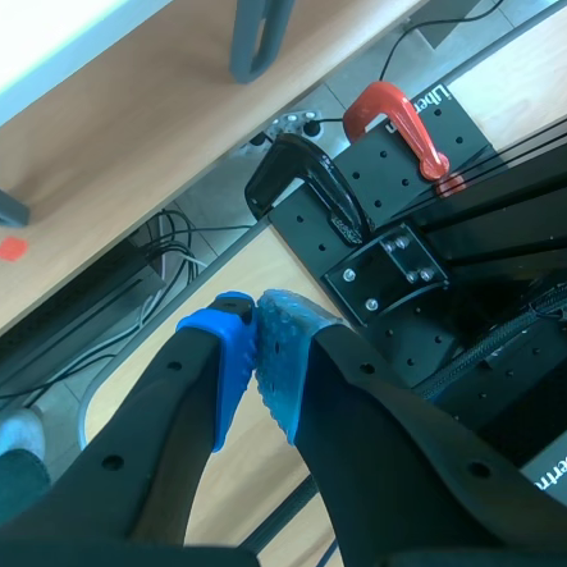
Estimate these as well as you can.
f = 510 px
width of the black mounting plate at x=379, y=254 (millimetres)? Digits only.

52

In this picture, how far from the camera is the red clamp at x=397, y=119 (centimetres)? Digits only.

41.1

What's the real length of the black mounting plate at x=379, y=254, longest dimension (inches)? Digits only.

3.1

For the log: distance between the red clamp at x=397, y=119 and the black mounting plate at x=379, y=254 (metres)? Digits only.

0.114

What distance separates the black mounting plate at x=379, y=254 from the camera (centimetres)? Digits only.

39.9

